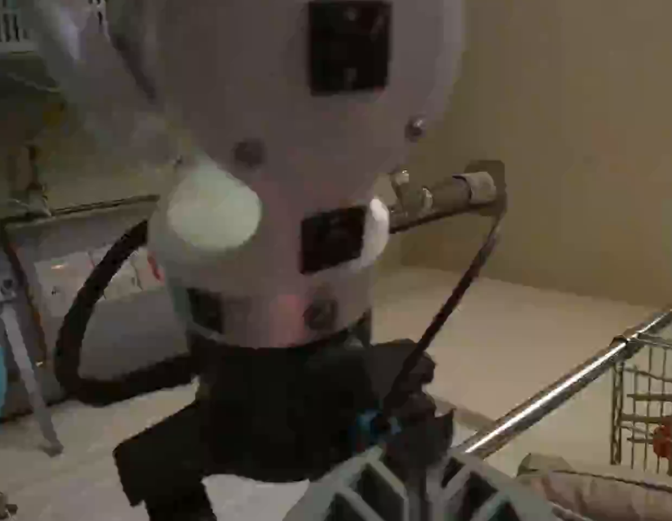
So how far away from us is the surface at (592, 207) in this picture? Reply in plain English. About 2.22 m from the camera.
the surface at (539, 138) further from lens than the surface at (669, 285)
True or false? True.
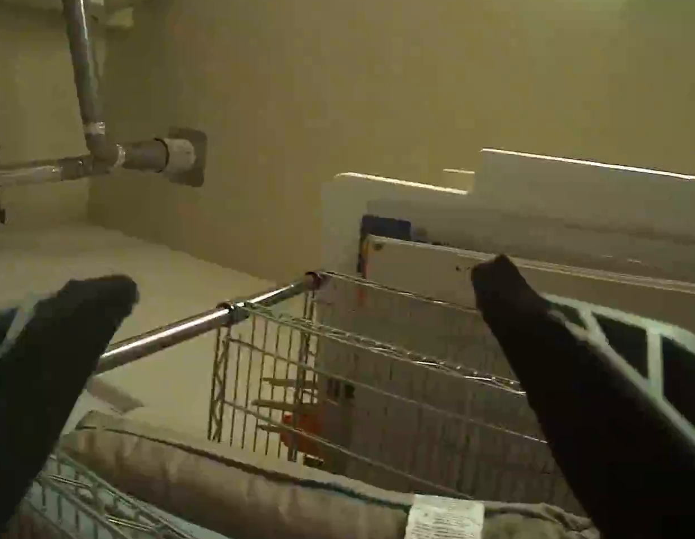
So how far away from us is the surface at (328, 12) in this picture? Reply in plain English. About 2.22 m from the camera.
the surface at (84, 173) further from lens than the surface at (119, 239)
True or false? False.
